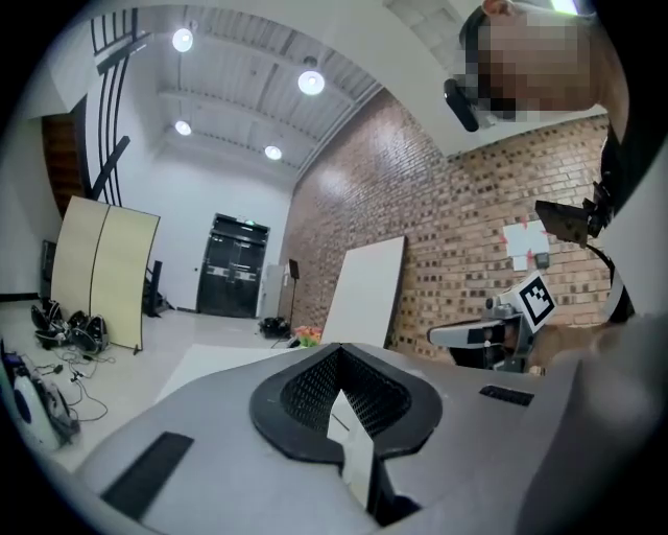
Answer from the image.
What's the straight distance from the spot at pixel (360,253) over to the spot at pixel (197,216) (feet)? Roughly is fine.
18
Estimate the camera's range to the spot at pixel (395,217). [feet] Roughly is fine.
5
Find the depth of the spot at pixel (360,253). [feet] Roughly is fine.
6
